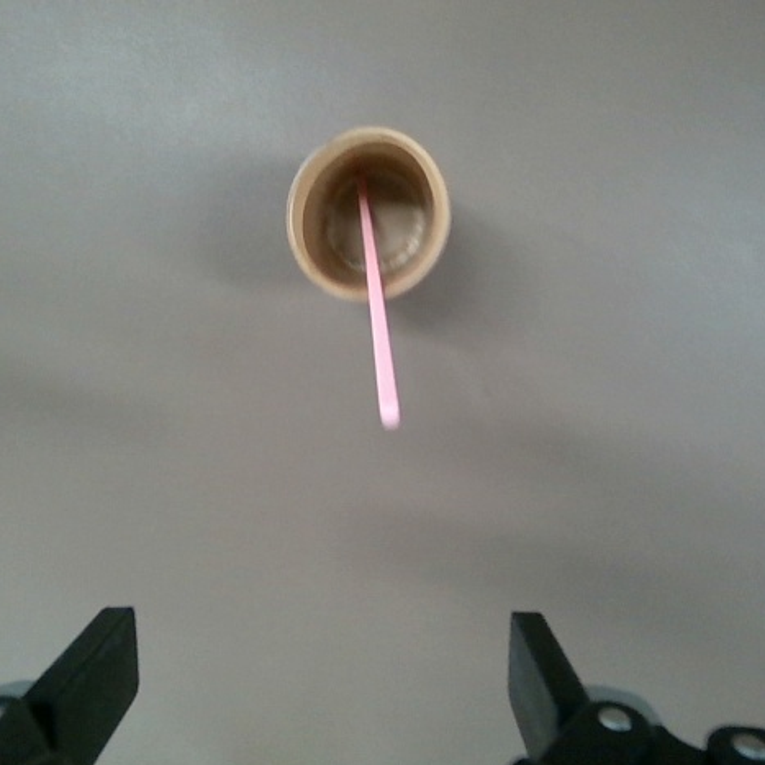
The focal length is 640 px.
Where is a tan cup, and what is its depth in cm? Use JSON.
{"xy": [393, 203], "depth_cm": 41.8}
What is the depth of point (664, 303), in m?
0.44
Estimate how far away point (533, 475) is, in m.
0.47
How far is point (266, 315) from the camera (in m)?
0.45
